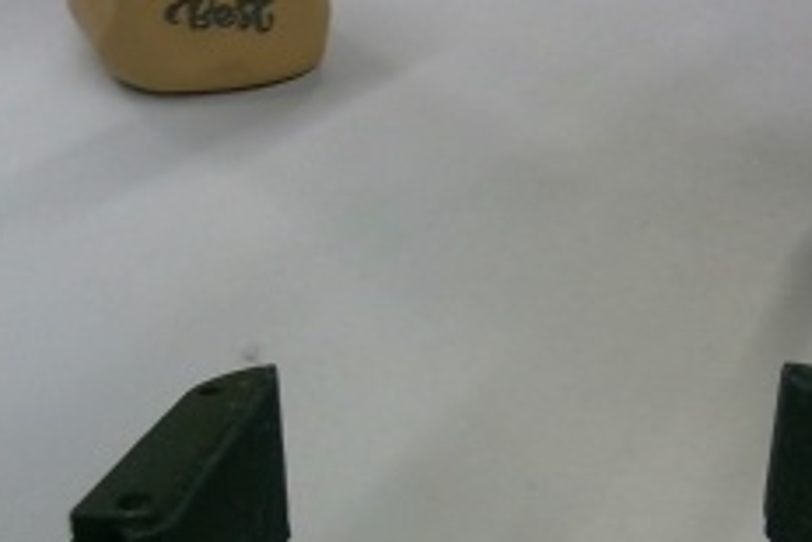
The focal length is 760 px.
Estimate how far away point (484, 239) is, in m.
0.240
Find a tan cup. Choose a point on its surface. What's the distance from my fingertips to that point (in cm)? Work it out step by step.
Where the fingertips would meet: pixel (537, 403), depth ≈ 11.2 cm
Tan cup: pixel (197, 12), depth ≈ 22.8 cm
Forward = object depth − fingertip depth = 22.8 − 11.2 = 11.6 cm
Right of the fingertips ≈ -9.1 cm
Down from the fingertips ≈ -11.2 cm
Total distance = √(forward² + right² + down²) = √(11.6² + (-9.1)² + (-11.2)²) = 18.5 cm
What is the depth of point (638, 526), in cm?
19.1
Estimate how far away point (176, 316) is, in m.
0.204
